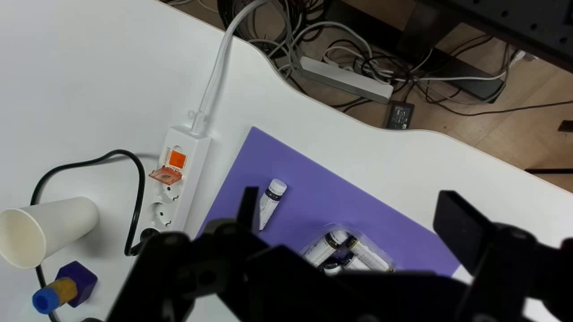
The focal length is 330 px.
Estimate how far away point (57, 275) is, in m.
0.55
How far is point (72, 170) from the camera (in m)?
0.54
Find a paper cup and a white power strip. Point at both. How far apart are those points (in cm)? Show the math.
Paper cup: at (40, 227), depth ~ 44.0 cm
White power strip: at (168, 197), depth ~ 46.8 cm
Difference in the image plane ~ 16.4 cm
Depth difference = 46.8 - 44.0 = 2.8 cm
Straight-line distance = sqrt(difference in the image plane**2 + depth difference**2) = sqrt(16.4**2 + 2.8**2) = 16.6 cm
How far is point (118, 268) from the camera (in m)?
0.55
